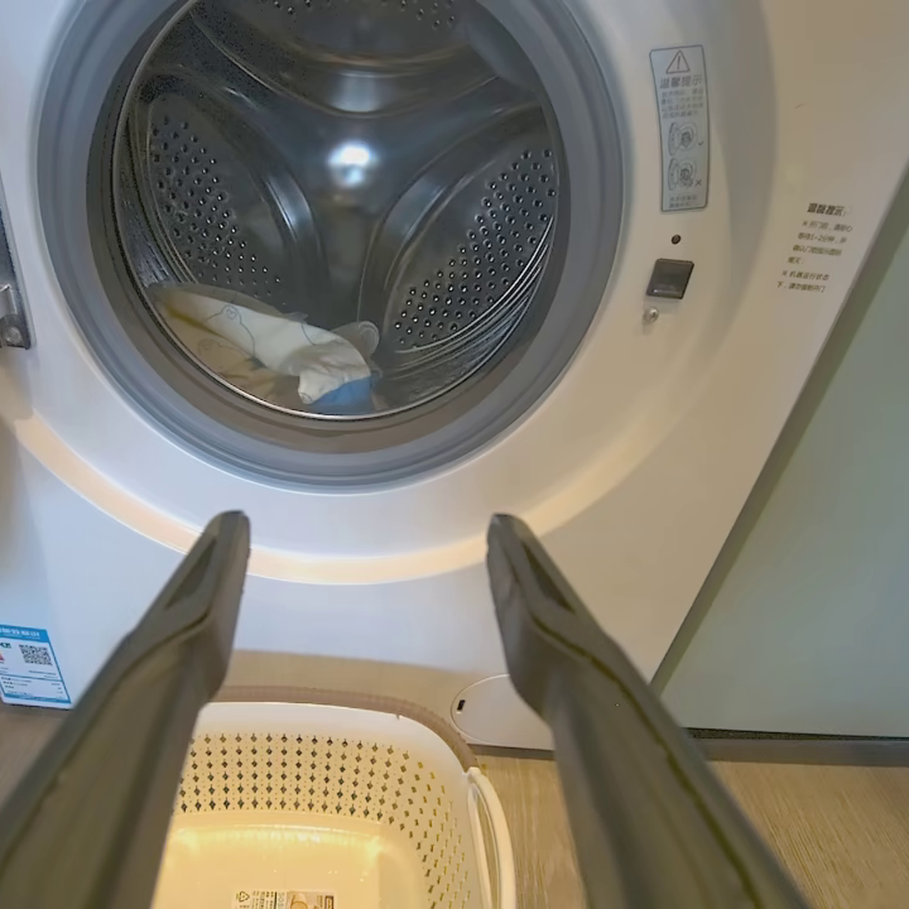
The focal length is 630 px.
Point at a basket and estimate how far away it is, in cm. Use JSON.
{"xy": [337, 816], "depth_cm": 53.8}
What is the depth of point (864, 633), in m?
0.487
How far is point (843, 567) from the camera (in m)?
0.447
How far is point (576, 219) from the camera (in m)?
0.335
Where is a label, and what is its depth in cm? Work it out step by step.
Location: (674, 61)
Endpoints: (676, 46), (689, 209)
Size in pixels = √((689 − 676)² + (209 − 46)²) = 164 px
Actual size ≈ 7.8 cm
Depth = focal length × actual size / size in pixels = 630 × 7.8 / 164 = 30.0 cm
